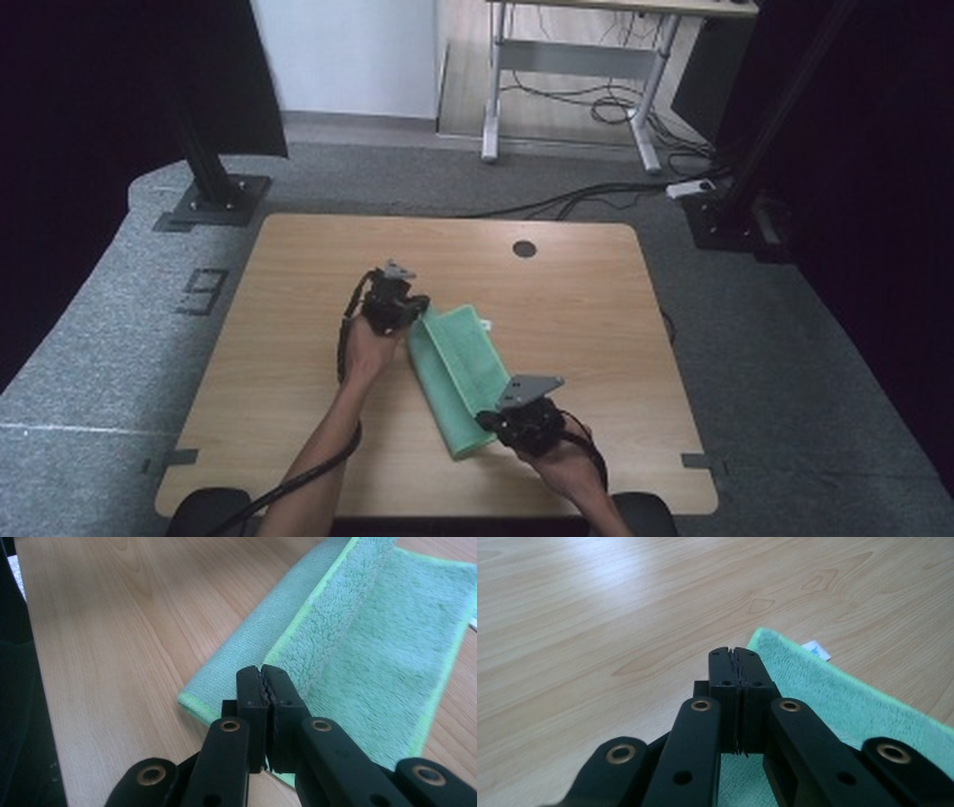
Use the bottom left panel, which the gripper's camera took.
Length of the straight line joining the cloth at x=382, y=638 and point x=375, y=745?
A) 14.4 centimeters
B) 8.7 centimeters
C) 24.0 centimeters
B) 8.7 centimeters
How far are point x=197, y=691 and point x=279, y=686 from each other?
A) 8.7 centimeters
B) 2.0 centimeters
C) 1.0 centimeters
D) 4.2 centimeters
A) 8.7 centimeters
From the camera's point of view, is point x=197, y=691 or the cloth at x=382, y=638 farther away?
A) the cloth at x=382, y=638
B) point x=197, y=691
A) the cloth at x=382, y=638
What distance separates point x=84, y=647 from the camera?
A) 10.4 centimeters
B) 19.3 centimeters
B) 19.3 centimeters
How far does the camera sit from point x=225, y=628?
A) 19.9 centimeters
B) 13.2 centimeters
A) 19.9 centimeters
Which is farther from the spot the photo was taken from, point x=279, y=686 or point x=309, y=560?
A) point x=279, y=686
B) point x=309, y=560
B) point x=309, y=560
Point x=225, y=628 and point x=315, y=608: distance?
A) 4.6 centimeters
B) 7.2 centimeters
B) 7.2 centimeters
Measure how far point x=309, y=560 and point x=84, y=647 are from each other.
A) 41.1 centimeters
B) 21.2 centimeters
B) 21.2 centimeters
